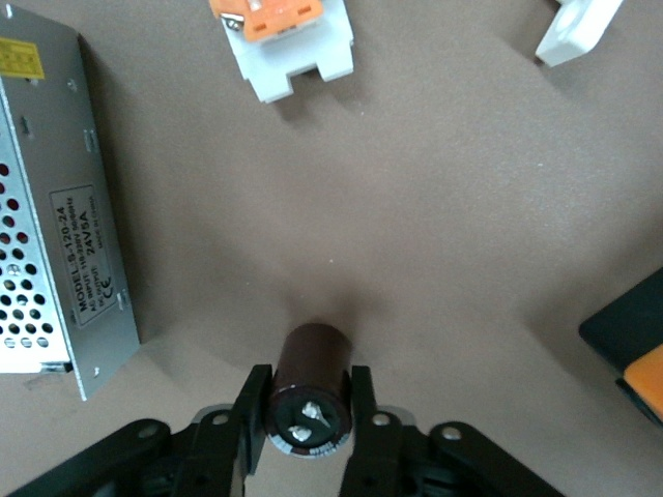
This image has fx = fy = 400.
Now determine: the capacitor @ (x=308, y=393) or the spot at pixel (x=506, y=317), which is farther from the camera? Reply in plain English. The spot at pixel (x=506, y=317) is deeper.
How much distance separates the camera from the power supply @ (x=52, y=207), in cm? Roughly is fine. Reply in plain English. Roughly 13 cm from the viewpoint.
Estimate the distance that separates the power supply @ (x=52, y=207) and the capacitor @ (x=308, y=393). Answer in cm. Roughly is fine. Reply in plain English. ~10 cm
Estimate the depth separation of the spot at pixel (x=82, y=424) relative to the spot at pixel (x=614, y=195). Answer in cm. Roughly is fine. Reply in plain English. Depth difference is 4 cm.
What's the distance to the spot at pixel (x=269, y=305) from the camera position, in cm? Roughly is fine. Reply in plain English. The camera is 17 cm from the spot at pixel (x=269, y=305).
Given 13 cm, is the spot at pixel (x=150, y=305) nearer the camera than that? No.
